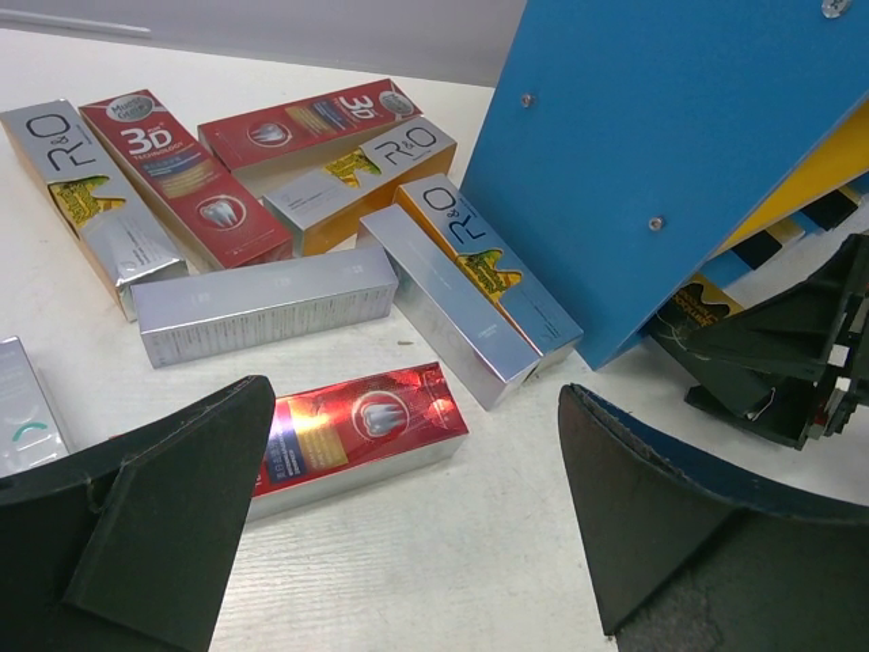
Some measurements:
Q: If the frame stays fixed, which way must the picture move to put the silver box at pixel <204, 315> in the centre, right or left?
A: right
Q: If I poke the silver box at pixel <204, 315> on its left side, will it slide toward the centre of the photo?
A: yes
Q: To centre the red box at pixel <227, 231>, which direction would be counterproductive to pan, left or right?
A: right
